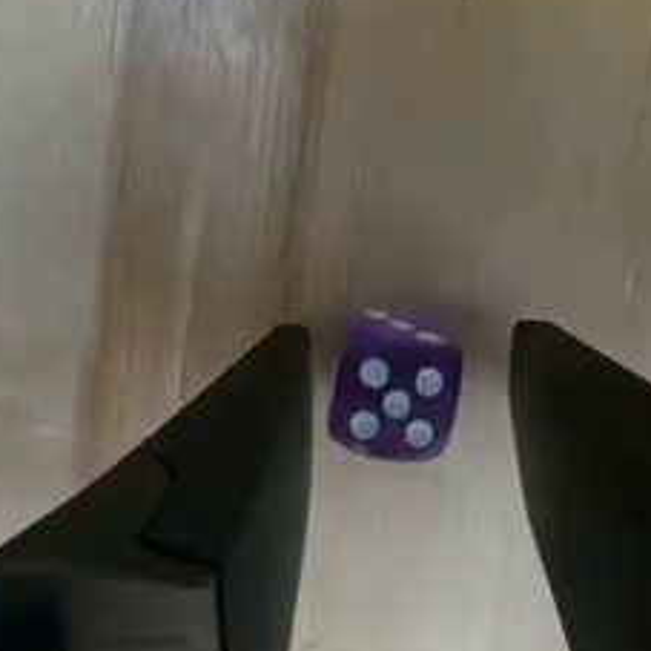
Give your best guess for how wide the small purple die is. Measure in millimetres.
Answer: 14mm.
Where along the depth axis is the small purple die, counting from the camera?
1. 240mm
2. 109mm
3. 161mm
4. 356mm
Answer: 2
